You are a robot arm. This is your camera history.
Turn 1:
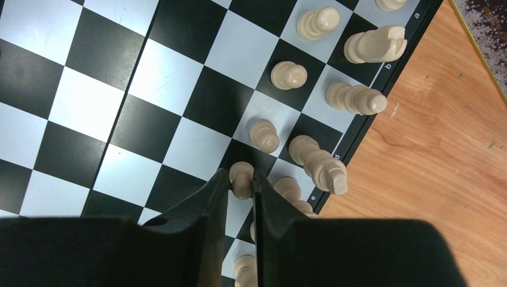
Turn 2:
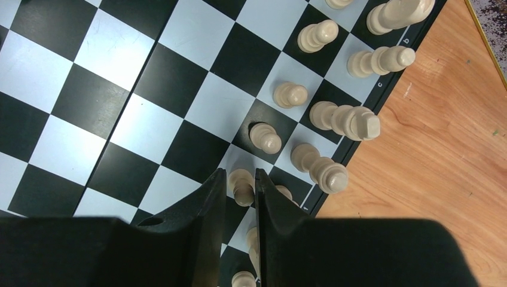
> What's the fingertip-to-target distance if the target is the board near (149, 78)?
7.5 cm
